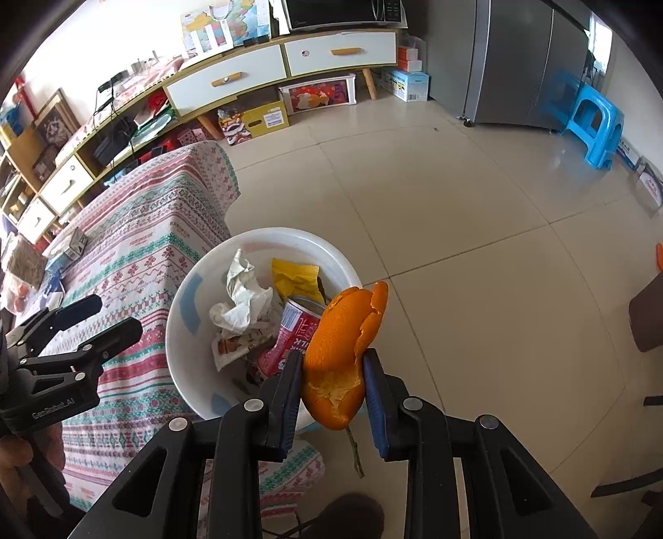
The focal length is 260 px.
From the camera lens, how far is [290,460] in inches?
11.24

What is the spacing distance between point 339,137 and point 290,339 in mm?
867

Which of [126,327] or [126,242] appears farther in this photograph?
[126,242]

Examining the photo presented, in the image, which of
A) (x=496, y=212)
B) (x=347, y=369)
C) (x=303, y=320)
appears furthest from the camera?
(x=496, y=212)

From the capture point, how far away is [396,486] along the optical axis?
0.370 m

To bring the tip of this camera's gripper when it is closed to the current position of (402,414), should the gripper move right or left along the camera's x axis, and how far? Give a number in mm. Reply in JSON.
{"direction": "right", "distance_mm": 22}

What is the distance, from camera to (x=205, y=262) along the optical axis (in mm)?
237

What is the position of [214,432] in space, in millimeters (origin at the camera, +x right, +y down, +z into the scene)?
(-39, 46, 68)

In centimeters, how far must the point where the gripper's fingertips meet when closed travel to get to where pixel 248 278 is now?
15.3

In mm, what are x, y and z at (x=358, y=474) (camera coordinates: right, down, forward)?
(47, 340, 389)

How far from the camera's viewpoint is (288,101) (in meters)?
0.903

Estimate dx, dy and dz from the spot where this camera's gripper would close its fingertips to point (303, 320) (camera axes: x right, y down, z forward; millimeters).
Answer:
(-27, -12, 95)

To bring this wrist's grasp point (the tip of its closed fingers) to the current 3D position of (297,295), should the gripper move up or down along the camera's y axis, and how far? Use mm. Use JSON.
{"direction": "up", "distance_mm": 33}

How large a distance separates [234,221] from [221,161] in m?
0.247

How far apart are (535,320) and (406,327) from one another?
33.9cm

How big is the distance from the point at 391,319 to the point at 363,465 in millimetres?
300

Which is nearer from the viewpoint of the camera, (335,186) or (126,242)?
(126,242)

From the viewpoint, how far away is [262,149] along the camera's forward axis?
33.42 inches

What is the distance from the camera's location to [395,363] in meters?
0.477

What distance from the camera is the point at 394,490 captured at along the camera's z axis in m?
0.366

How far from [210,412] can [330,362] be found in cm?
13.1

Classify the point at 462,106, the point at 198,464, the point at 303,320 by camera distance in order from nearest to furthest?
1. the point at 198,464
2. the point at 303,320
3. the point at 462,106

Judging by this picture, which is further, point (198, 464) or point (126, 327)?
point (126, 327)

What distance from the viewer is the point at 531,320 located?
0.473 meters

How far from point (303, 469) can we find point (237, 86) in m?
1.204

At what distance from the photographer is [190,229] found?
0.995 ft

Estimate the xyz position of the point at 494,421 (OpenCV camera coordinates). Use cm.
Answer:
(5.3, 4.3, 6.4)
